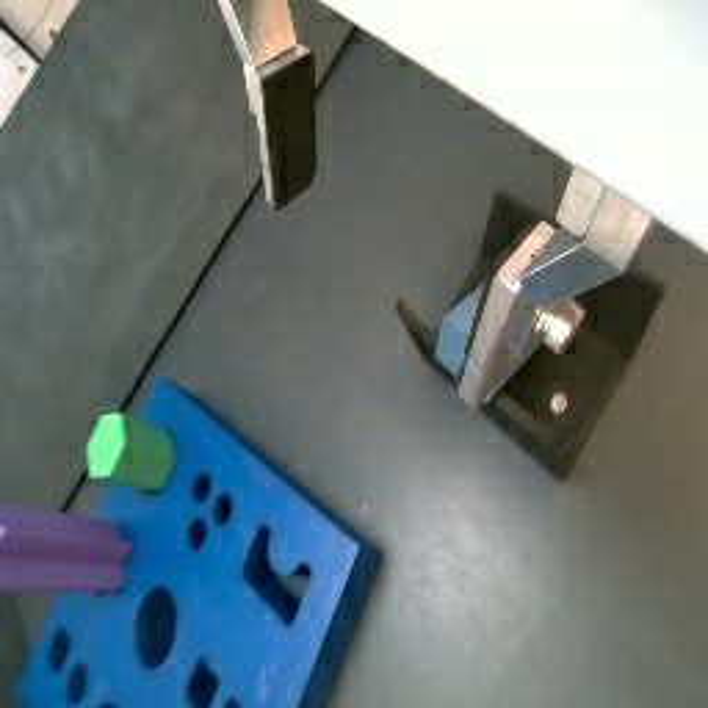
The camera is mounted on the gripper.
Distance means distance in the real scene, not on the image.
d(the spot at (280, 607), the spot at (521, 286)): 0.26 meters
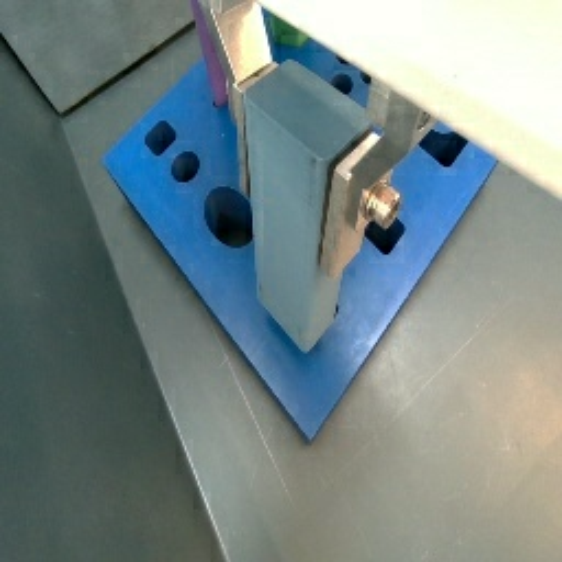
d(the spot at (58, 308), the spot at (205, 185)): 0.12 meters
